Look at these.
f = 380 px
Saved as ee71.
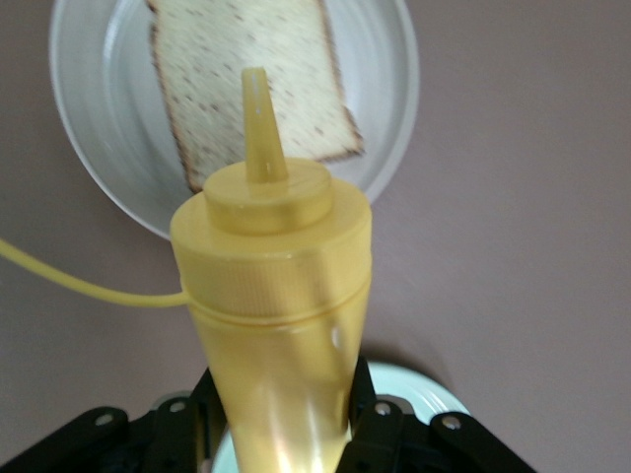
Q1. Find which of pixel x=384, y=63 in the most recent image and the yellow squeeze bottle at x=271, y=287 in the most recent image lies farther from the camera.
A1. That's pixel x=384, y=63 in the most recent image.

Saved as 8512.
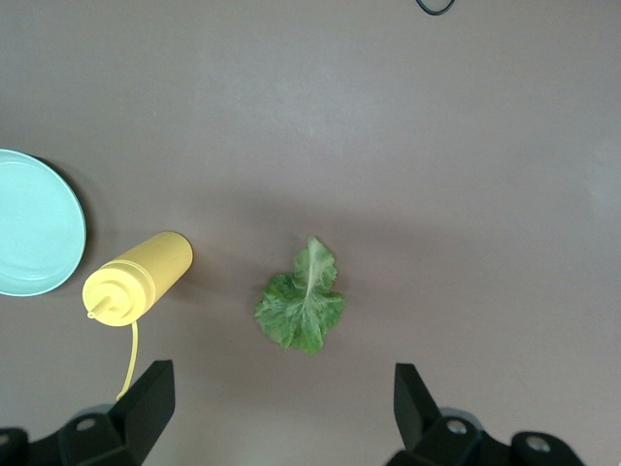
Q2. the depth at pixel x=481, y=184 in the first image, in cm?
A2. Its depth is about 26.2 centimetres.

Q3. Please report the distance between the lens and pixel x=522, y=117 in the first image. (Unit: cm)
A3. It's 25.5 centimetres away.

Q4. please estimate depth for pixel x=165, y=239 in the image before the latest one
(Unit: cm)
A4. It's 25.0 centimetres away.

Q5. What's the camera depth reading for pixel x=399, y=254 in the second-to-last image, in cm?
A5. I'd say 26.6 centimetres.

